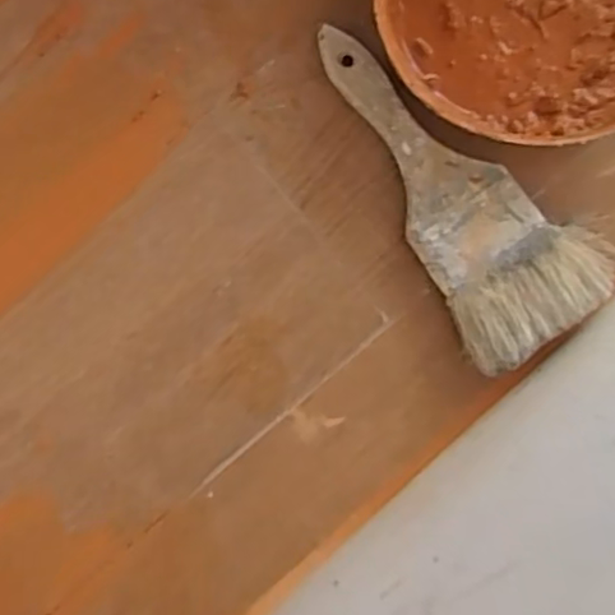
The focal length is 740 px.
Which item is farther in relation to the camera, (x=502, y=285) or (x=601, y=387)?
(x=502, y=285)

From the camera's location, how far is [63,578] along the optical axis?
0.392 meters

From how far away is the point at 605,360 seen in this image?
13.52 inches

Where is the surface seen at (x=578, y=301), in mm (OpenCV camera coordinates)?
(133, -6, 383)

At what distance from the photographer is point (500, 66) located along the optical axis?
0.395 metres

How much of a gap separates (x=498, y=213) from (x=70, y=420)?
0.244 m

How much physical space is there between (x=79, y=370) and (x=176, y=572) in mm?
109

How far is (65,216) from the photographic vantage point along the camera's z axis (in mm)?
390

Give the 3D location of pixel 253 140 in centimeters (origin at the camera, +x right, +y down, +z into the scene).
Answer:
(-3.0, -9.3, 39.6)

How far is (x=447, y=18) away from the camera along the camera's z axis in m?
0.395

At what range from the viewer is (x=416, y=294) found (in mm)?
403

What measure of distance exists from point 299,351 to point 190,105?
0.478 ft

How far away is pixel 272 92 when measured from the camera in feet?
1.302

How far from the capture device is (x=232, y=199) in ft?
1.297

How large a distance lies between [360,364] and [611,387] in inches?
5.03

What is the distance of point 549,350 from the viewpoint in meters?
0.392

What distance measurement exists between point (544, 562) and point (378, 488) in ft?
0.480

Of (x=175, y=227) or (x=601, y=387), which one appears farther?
(x=175, y=227)

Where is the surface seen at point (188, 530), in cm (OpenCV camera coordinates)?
(-6.1, 10.6, 39.3)

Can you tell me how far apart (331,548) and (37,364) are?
174 millimetres
